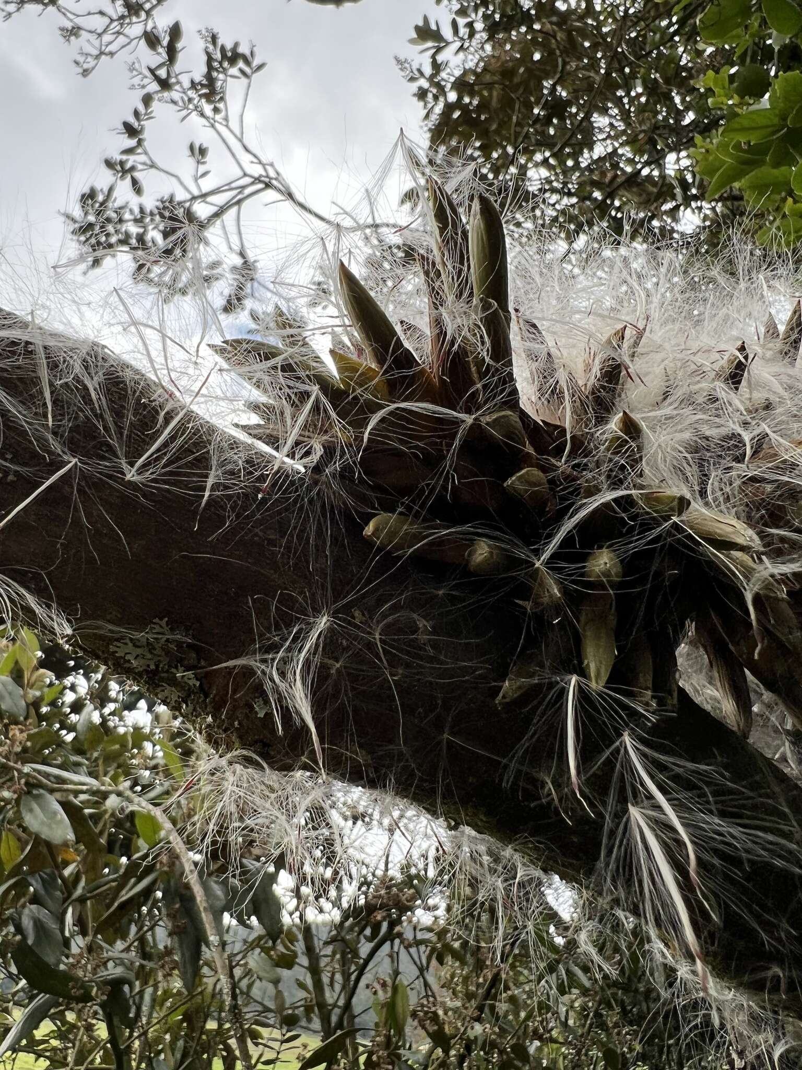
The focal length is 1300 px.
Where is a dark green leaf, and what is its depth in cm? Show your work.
Position in the image: (48, 976)
Edges: (11, 952), (90, 1000)
Apparent span = sqrt((90 - 11)^2 + (1000 - 952)^2) = 92 px
Physical span: about 5.0 cm
Distance from the camera = focal length * physical span / apparent span = 1300 * 5.0 / 92 = 70.7 cm
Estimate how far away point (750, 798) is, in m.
0.636
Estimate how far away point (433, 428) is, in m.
0.610
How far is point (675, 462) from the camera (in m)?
0.644
